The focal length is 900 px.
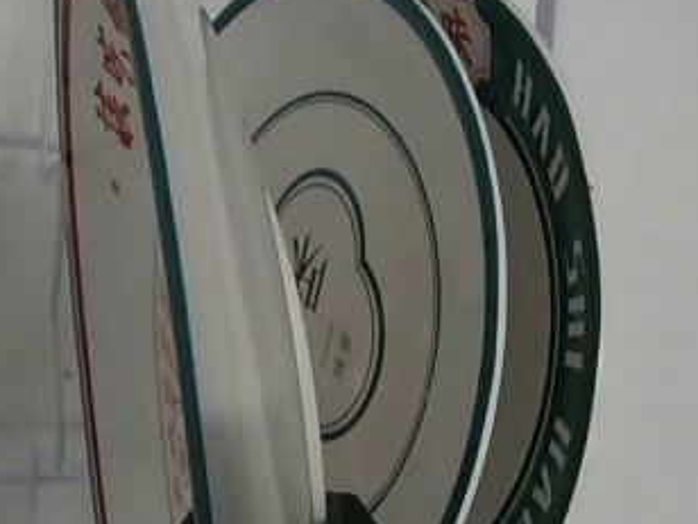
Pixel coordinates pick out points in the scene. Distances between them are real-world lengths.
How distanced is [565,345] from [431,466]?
0.04 m

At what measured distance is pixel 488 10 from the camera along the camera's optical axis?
0.653ft

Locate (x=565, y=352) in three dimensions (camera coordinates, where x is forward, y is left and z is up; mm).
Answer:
(173, -41, -18)

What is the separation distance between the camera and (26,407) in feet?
0.99

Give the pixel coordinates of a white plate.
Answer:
(148, 255)

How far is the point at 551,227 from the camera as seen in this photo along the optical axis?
0.594 feet

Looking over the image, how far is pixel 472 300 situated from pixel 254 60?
4.16 inches

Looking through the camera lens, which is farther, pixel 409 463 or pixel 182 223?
pixel 409 463

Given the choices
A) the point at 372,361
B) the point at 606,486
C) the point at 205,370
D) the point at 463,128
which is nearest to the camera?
the point at 205,370

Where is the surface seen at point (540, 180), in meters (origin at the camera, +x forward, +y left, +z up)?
(0.185, -0.038, 0.016)

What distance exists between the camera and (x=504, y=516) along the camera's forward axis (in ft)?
0.58

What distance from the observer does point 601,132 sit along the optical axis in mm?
364

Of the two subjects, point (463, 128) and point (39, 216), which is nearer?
point (463, 128)

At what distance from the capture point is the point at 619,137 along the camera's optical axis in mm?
366

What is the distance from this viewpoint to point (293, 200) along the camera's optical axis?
239 mm

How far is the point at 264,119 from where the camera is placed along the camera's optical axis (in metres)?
0.25

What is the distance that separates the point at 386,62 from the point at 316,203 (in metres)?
0.04

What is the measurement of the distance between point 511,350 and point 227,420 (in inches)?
4.09
